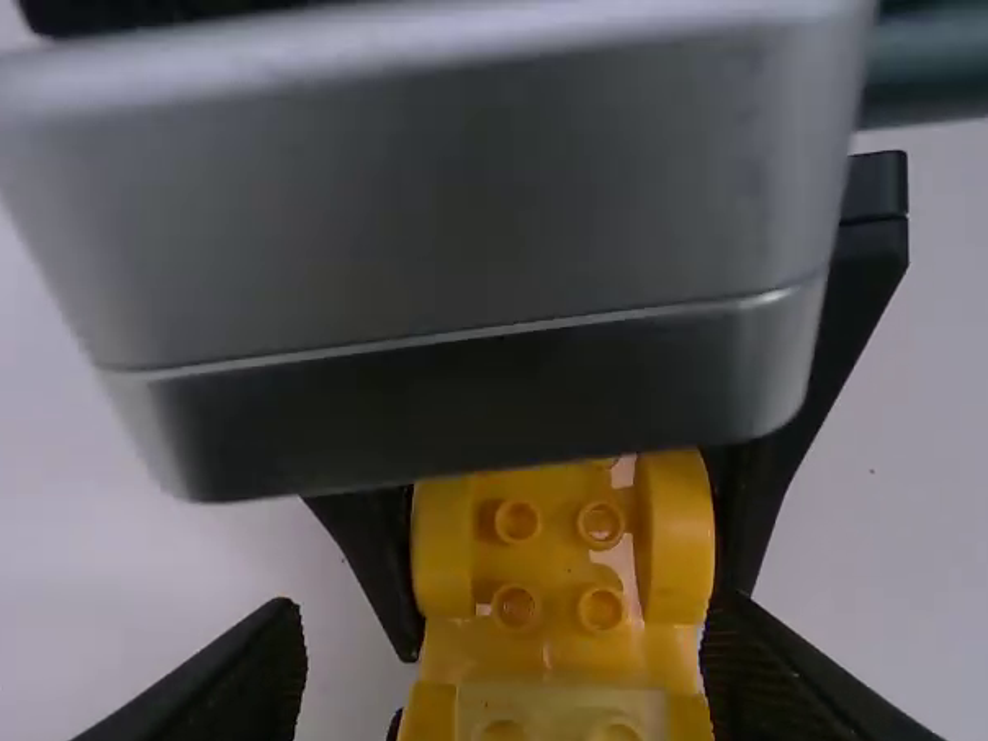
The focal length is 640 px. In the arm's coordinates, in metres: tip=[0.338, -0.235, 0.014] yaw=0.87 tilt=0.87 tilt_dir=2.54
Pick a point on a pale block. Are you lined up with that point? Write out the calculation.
Pale block: at (561, 736)
Spot straight below the gripper: (518, 638)
Error right in the picture ≈ 0.007 m
Error up in the picture ≈ -0.015 m
Picture right, in the arm's axes = (cos(yaw), sin(yaw)) = (cos(0.87), sin(0.87)) = (0.645, 0.764)
Picture up, in the arm's axes = (-sin(yaw), cos(yaw)) = (-0.764, 0.645)
Move = error right * picture right + error up * picture up = 0.007 * (0.645, 0.764) + (-0.015) * (-0.764, 0.645) = (0.016, -0.004) m
Target = tip + move = (0.338, -0.235) + (0.016, -0.004) = (0.354, -0.239) m
Length of the move = sqrt(0.016^2 + (-0.004)^2) = 0.016 m
Lined up (within 0.02 m)? 0.016 < 0.02, so yes
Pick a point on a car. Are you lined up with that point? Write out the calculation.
Car: at (555, 648)
Spot straight below the gripper: (518, 638)
Error right in the picture ≈ 0.006 m
Error up in the picture ≈ -0.001 m
Picture right, in the arm's axes = (cos(yaw), sin(yaw)) = (cos(0.87), sin(0.87)) = (0.645, 0.764)
Picture up, in the arm's axes = (-sin(yaw), cos(yaw)) = (-0.764, 0.645)
Move = error right * picture right + error up * picture up = 0.006 * (0.645, 0.764) + (-0.001) * (-0.764, 0.645) = (0.005, 0.004) m
Target = tip + move = (0.338, -0.235) + (0.005, 0.004) = (0.343, -0.231) m
Length of the move = sqrt(0.005^2 + 0.004^2) = 0.006 m
Lined up (within 0.02 m)? 0.006 < 0.02, so yes
